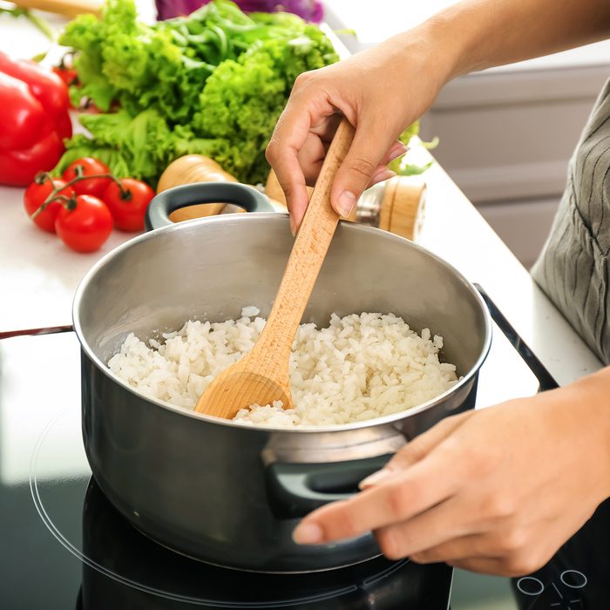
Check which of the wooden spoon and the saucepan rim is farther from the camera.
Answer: The wooden spoon
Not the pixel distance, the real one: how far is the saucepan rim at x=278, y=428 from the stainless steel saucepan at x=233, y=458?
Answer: Approx. 2.9 cm
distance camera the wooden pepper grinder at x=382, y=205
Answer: Approx. 94.8 cm
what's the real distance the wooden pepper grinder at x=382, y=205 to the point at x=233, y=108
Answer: Approx. 14.8 cm
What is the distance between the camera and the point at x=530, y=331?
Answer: Approx. 93.1 cm
